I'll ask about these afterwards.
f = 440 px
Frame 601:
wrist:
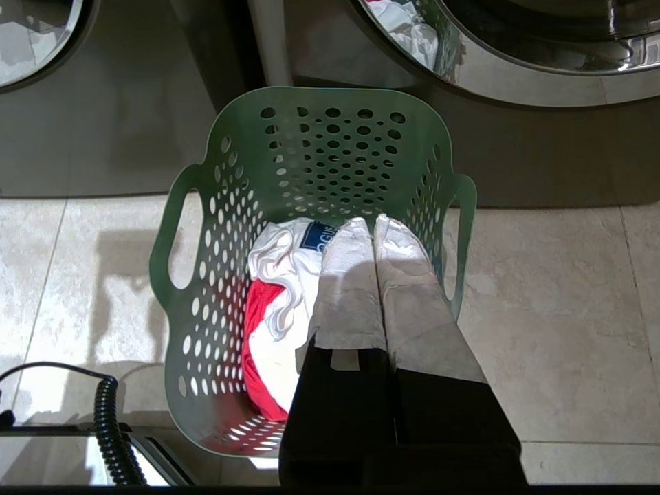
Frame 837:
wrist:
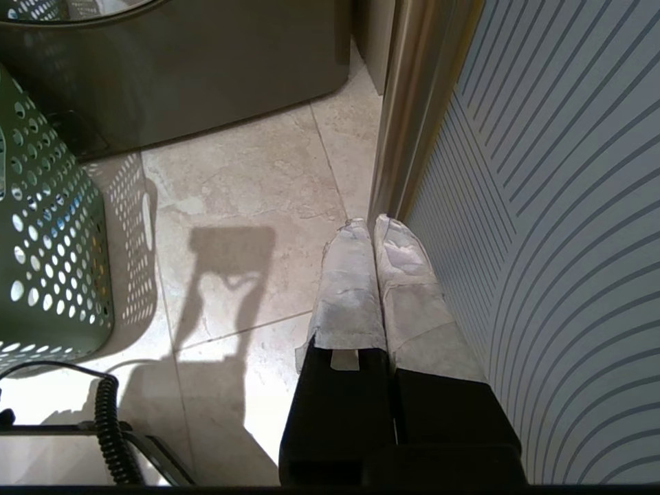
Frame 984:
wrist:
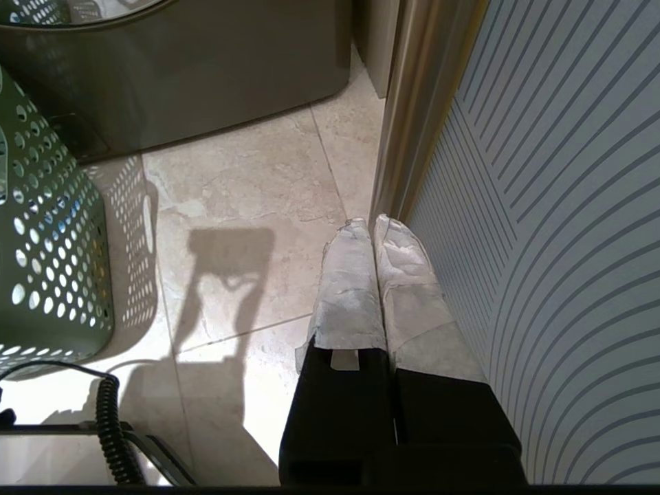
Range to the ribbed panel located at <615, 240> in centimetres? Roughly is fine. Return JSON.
{"value_cm": 20}
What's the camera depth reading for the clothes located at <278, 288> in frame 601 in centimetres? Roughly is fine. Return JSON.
{"value_cm": 61}
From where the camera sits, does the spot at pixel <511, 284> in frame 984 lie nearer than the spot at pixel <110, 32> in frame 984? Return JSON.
{"value": true}
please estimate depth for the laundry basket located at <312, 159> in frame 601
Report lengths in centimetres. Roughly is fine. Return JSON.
{"value_cm": 61}
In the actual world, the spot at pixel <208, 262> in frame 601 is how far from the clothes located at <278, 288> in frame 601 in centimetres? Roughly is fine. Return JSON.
{"value_cm": 15}
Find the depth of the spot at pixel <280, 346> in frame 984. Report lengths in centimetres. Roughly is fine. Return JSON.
{"value_cm": 69}
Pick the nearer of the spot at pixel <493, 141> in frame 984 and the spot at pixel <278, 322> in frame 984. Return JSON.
{"value": "spot at pixel <493, 141> in frame 984"}
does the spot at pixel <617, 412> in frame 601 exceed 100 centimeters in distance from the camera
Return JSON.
{"value": false}
